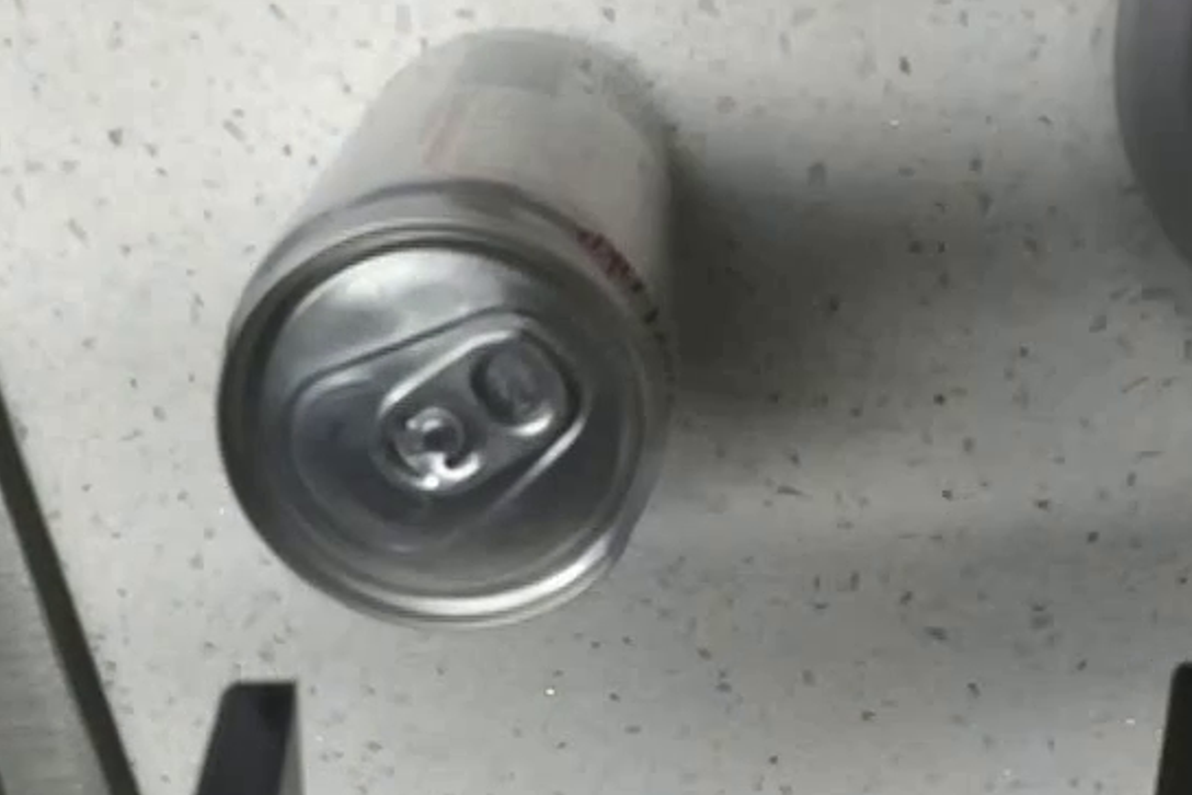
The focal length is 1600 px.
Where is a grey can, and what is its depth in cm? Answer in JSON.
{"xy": [450, 351], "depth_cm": 18.5}
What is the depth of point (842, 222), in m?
0.277
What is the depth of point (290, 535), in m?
0.199
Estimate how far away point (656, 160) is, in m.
0.253
